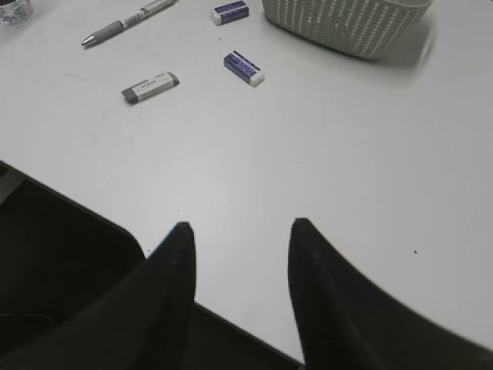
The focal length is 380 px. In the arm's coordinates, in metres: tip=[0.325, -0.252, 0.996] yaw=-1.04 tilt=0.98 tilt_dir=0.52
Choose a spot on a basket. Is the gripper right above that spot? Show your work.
Basket: pixel (347, 22)
Where the gripper would land: (233, 342)
Error right in the image ≈ 0.128 m
Error up in the image ≈ 0.326 m
Image right, in the arm's axes = (cos(yaw), sin(yaw)) = (cos(-1.04), sin(-1.04)) = (0.506, -0.862)
Image up, in the arm's axes = (-sin(yaw), cos(yaw)) = (0.862, 0.506)
Move = error right × image right + error up × image up = 0.128 × (0.506, -0.862) + 0.326 × (0.862, 0.506) = (0.346, 0.055) m
Goal = tip + move = (0.325, -0.252) + (0.346, 0.055) = (0.671, -0.197) m
Distance to move = √(0.346² + 0.055²) = 0.350 m
Lined up (within 0.02 m)? 0.350 ≥ 0.02, so no
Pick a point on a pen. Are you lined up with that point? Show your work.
Pen: pixel (128, 21)
Where the gripper would land: (233, 342)
Error right in the image ≈ -0.133 m
Error up in the image ≈ 0.367 m
Image right, in the arm's axes = (cos(yaw), sin(yaw)) = (cos(-1.04), sin(-1.04)) = (0.506, -0.862)
Image up, in the arm's axes = (-sin(yaw), cos(yaw)) = (0.862, 0.506)
Move = error right × image right + error up × image up = -0.133 × (0.506, -0.862) + 0.367 × (0.862, 0.506) = (0.249, 0.300) m
Goal = tip + move = (0.325, -0.252) + (0.249, 0.300) = (0.574, 0.048) m
Distance to move = √(0.249² + 0.300²) = 0.390 m
Lined up (within 0.02 m)? 0.390 ≥ 0.02, so no
